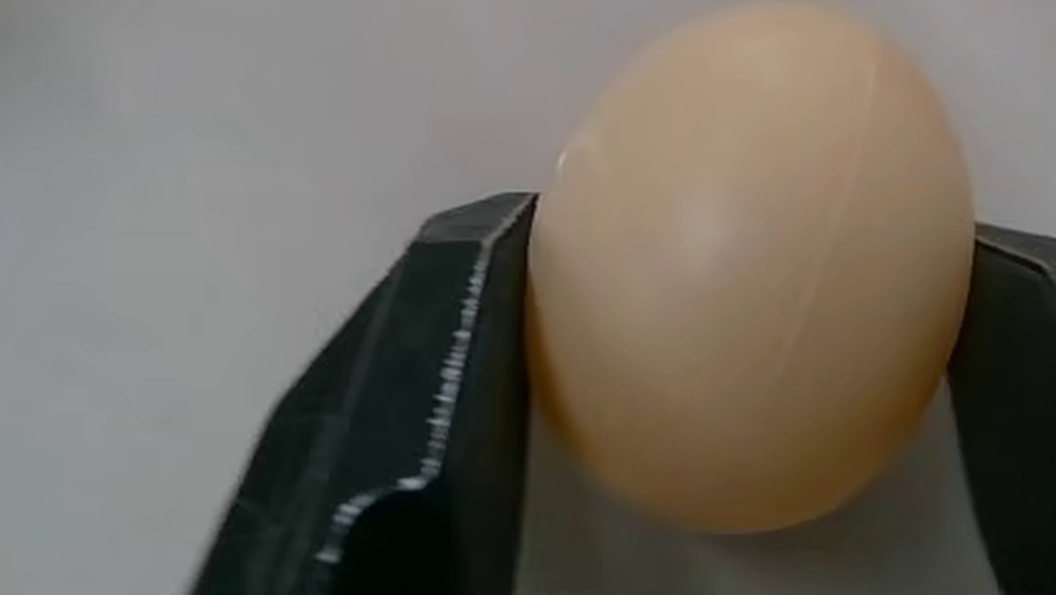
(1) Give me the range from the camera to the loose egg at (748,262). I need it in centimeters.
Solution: 7.5 centimeters
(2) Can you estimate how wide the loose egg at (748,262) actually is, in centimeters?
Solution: 3.7 centimeters
